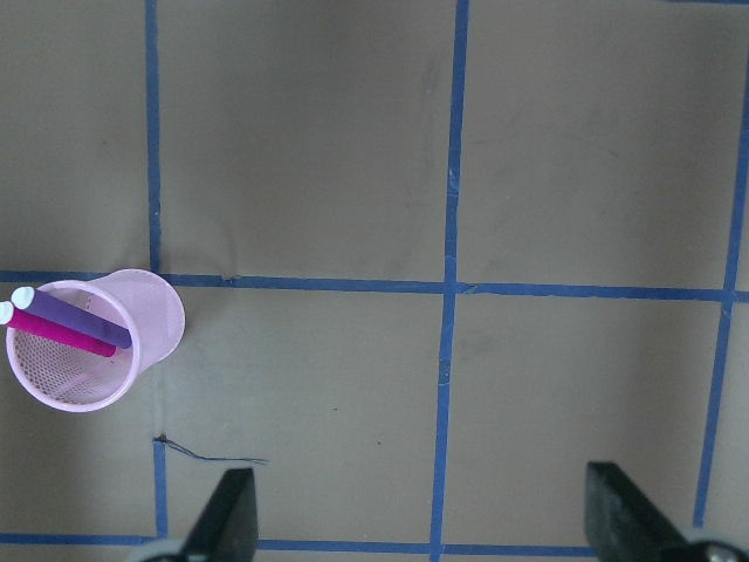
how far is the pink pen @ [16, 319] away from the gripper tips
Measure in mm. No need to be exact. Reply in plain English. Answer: Close to 302 mm.
